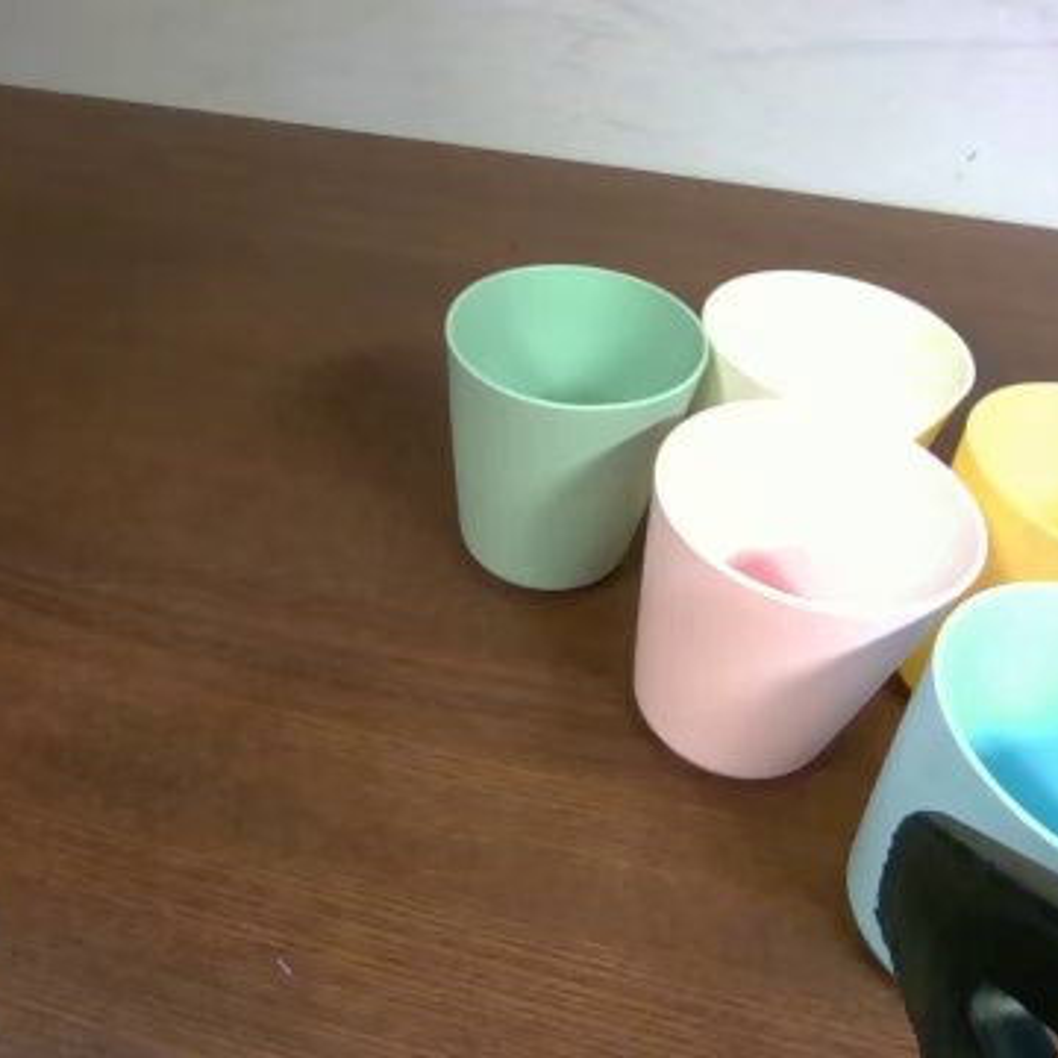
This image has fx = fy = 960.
If a cursor that belongs on the soft pink plastic cup seen at (818,542) sat on the green cup seen at (574,342) instead, which way would it be off, right or left? left
If a scanner swept across the photo starting from its right edge, which would it reach first, the soft pink plastic cup seen at (818,542) or the green cup seen at (574,342)? the soft pink plastic cup
